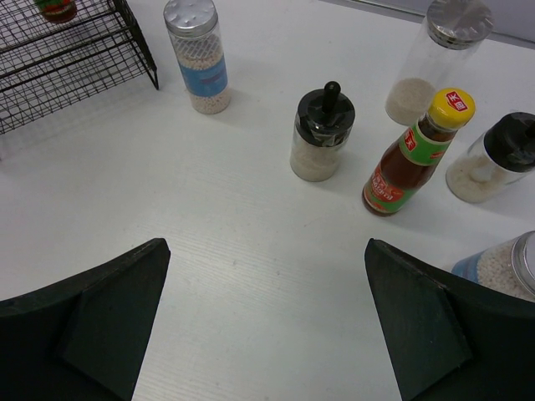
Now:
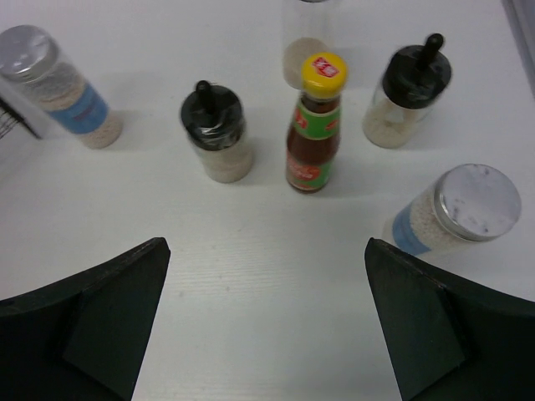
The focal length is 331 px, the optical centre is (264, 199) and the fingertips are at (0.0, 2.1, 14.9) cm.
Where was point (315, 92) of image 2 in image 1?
[438, 119]
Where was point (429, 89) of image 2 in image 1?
[531, 156]
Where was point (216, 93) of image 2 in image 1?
[338, 97]
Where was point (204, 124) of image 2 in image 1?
[315, 120]
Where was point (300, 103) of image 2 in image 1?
[416, 125]
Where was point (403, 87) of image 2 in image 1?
[507, 146]
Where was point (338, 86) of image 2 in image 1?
[461, 121]
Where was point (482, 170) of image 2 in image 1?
out of view
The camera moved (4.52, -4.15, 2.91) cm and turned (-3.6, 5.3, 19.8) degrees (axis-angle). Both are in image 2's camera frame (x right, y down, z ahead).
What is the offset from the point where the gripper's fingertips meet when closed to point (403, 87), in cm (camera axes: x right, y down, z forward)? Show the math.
Match in image 1: (507, 146)
Lens distortion: small
Corrected for the turn = (507, 146) rotated by (3.6, -5.3, -19.8) degrees = (434, 57)
Shift in x = 434 − 403 = 31 px
Pixels from centre = 434 − 264 = 170 px
Depth = (focal length × move right − pixels from centre × move ahead) / shift = (331 × 4.52 − 170 × 2.91) / 31 = (1496.12 − 494.7) / 31 = 1001.42 / 31 = 32.3 cm
Right of the camera ≈ 13.7 cm
Down from the camera ≈ -11.1 cm
Offset = (right, down, depth) − fingertips = (13.7, -11.1, 32.3) − (0.0, 2.1, 14.9) = (13.7, -13.2, 17.4) cm
If I closed now, would that point be between the fingertips? no
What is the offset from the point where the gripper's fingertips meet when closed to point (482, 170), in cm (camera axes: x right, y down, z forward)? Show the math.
Match in image 1: out of view, so can't triangulate
Estimated depth ≈ 24.0 cm
Right of the camera ≈ 16.1 cm
Down from the camera ≈ -2.2 cm
Offset = (right, down, depth) − fingertips = (16.1, -2.2, 24.0) − (0.0, 2.1, 14.9) = (16.1, -4.3, 9.1) cm
If I closed now, would that point be between the fingertips? no
